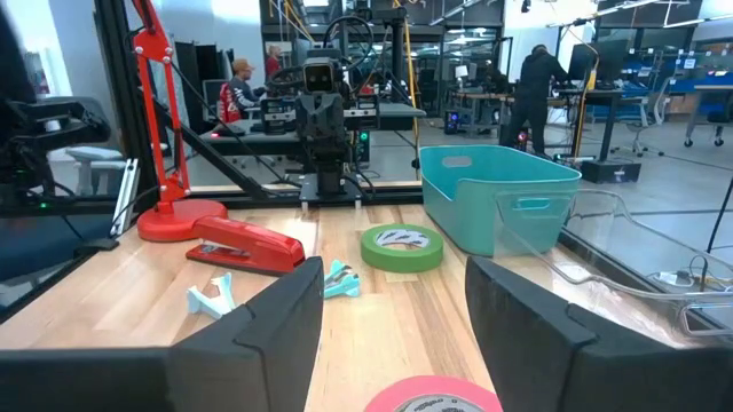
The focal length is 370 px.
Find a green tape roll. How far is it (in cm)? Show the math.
Pixel: (420, 259)
Edges: (361, 248), (442, 248)
Span in the image = 442 - 361 = 81 px
Real span: about 11.4 cm
Depth = focal length * real span / span in the image = 370 * 11.4 / 81 = 52.1 cm
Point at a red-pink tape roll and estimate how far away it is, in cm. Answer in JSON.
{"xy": [424, 394], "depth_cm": 27.8}
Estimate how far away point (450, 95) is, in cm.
579.6
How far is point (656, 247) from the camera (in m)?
2.458
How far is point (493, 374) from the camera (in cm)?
8.9
